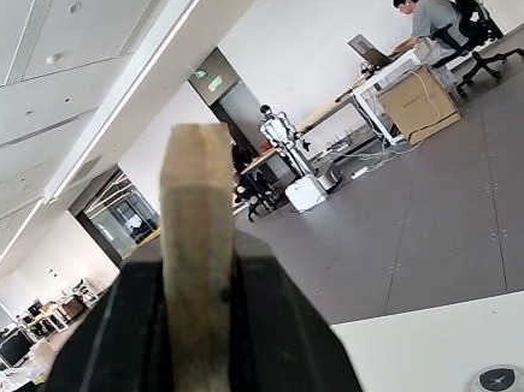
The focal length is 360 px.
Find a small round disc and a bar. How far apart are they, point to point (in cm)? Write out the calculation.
Small round disc: pixel (500, 387), depth ~ 33.6 cm
Bar: pixel (198, 243), depth ~ 6.9 cm
Difference in the image plane ~ 31.6 cm
Depth difference = 33.6 - 6.9 = 26.7 cm
Distance = sqrt(difference in the image plane**2 + depth difference**2) = sqrt(31.6**2 + 26.7**2) = 41.4 cm
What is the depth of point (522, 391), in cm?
32.1
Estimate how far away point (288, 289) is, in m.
0.07
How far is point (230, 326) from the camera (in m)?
0.07
